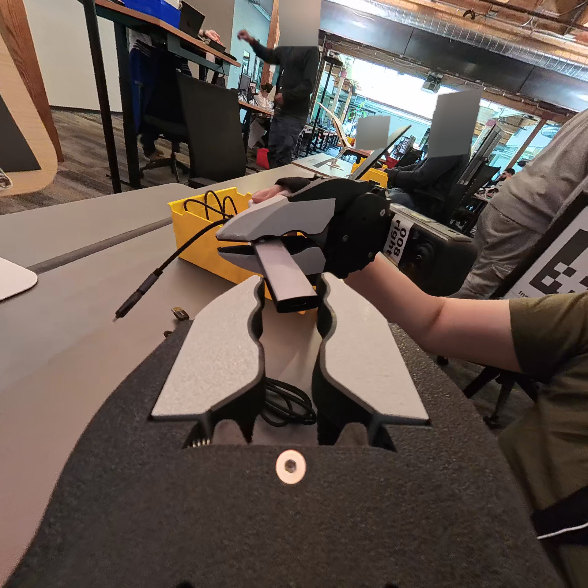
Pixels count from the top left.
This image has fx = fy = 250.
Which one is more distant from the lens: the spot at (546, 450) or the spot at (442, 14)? the spot at (442, 14)
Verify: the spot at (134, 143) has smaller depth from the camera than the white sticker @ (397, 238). no
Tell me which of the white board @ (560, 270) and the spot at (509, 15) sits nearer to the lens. the white board @ (560, 270)
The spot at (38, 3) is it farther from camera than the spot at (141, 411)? yes
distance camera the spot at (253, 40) 234 centimetres
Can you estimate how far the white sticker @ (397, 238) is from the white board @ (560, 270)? 64 centimetres
